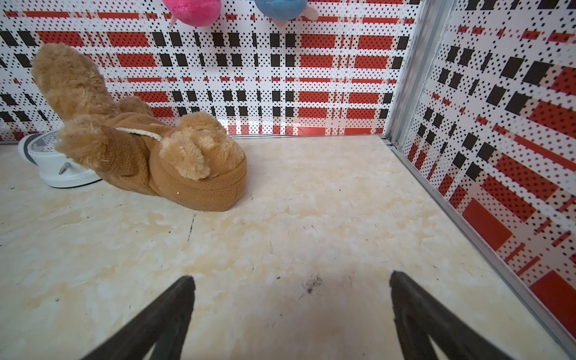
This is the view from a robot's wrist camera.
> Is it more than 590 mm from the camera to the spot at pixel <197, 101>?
No.
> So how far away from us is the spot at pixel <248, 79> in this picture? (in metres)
About 0.449 m.
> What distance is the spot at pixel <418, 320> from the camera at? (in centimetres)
About 7.9 cm.
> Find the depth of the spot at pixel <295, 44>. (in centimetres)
About 41.3 cm.
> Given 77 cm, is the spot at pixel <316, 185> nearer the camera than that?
Yes.
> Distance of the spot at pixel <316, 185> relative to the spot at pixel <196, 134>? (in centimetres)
About 19.2 cm.
